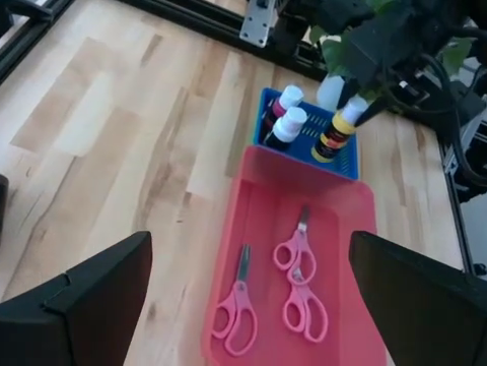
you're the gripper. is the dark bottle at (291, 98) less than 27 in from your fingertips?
Yes
